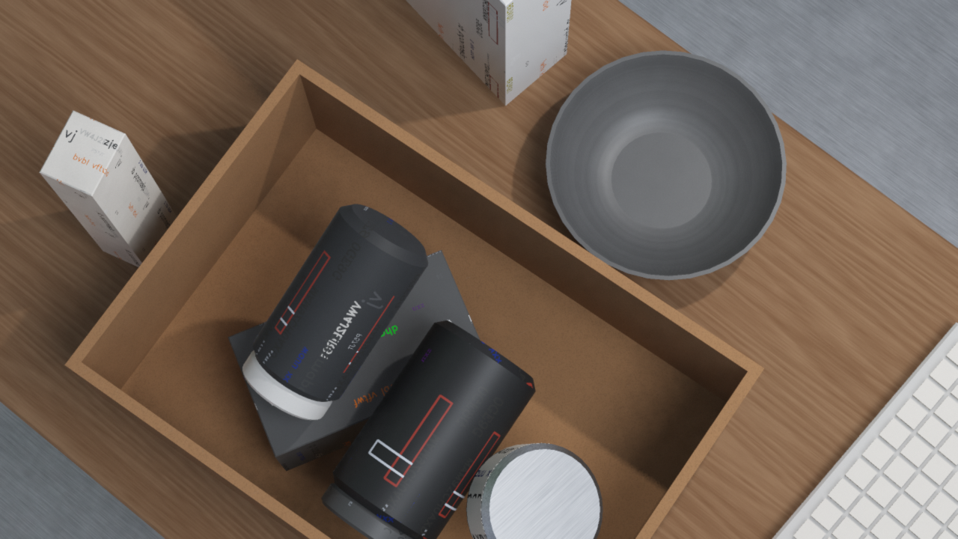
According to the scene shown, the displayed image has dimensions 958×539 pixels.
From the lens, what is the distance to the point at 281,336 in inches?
47.84

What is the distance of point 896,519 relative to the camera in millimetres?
1310

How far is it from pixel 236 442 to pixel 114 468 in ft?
0.292

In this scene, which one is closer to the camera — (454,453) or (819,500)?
(454,453)

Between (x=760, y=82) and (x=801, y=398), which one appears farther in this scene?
(x=760, y=82)

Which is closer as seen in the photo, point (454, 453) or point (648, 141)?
point (454, 453)

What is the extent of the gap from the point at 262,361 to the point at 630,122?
0.350 metres

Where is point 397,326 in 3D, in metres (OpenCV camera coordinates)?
(-0.056, 0.039, 1.291)

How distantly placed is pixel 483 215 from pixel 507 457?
192 millimetres

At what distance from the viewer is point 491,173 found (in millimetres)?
1391

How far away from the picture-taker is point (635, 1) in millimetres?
2345

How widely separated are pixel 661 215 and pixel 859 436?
214 mm

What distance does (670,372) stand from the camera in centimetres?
134.9

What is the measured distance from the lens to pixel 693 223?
137.5cm

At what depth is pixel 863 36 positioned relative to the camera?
2.329 meters

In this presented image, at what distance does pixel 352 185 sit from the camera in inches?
54.62

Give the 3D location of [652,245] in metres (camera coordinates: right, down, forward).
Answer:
(0.126, -0.017, 1.367)
